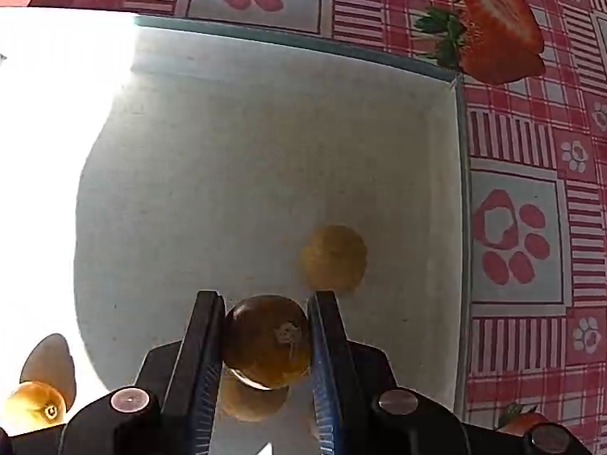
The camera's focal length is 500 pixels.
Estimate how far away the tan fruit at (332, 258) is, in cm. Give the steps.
Real size ≈ 2.5 cm
Opposite edges: (300, 253), (366, 264)
Size in the image = sqrt((366 - 300)^2 + (264 - 253)^2) = 67 px
Depth = focal length * real size / size in the image = 500 * 2.5 / 67 = 18.7 cm
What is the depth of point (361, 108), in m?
0.218
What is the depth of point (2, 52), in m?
0.205
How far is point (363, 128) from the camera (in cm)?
21.6
